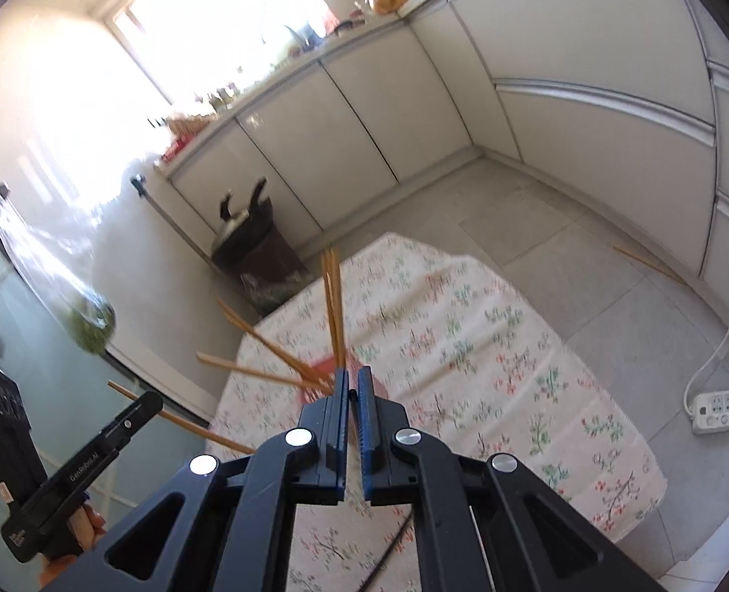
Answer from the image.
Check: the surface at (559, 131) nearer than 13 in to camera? nope
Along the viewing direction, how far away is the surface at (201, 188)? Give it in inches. 44 in
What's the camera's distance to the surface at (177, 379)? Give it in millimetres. 574 mm
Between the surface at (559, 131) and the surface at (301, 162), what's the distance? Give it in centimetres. 96 cm
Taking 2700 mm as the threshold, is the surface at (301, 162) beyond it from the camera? nope
